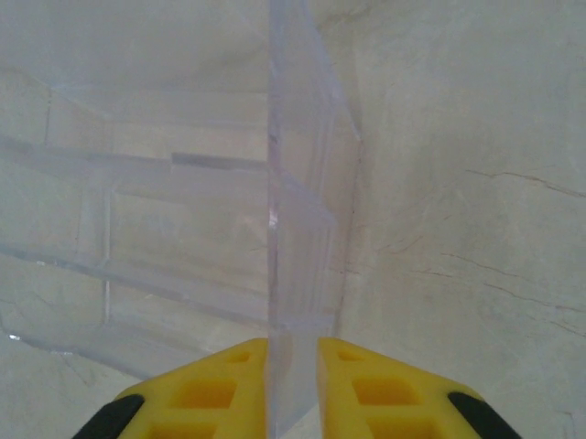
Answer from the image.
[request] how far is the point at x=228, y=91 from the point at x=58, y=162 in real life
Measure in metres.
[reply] 0.095
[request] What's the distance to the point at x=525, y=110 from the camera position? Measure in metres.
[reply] 0.095
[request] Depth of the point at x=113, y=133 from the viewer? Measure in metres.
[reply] 0.149
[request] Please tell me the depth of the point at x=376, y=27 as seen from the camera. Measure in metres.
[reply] 0.106
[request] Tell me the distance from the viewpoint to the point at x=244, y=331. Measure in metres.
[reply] 0.138
